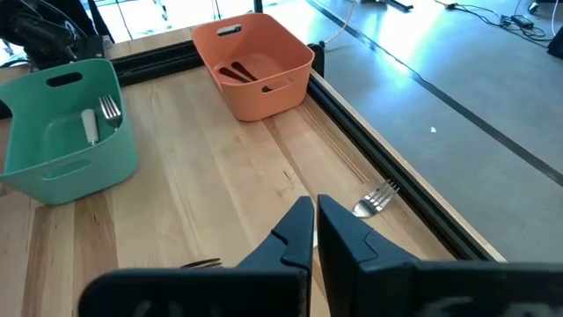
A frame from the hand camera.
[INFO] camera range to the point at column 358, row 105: 1.810 m.
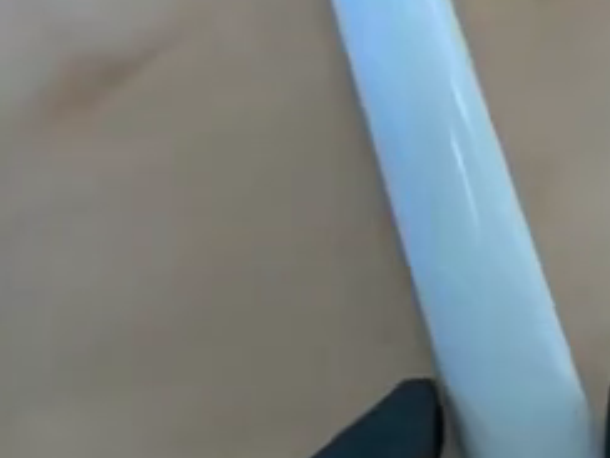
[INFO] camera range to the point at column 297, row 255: 0.088 m.
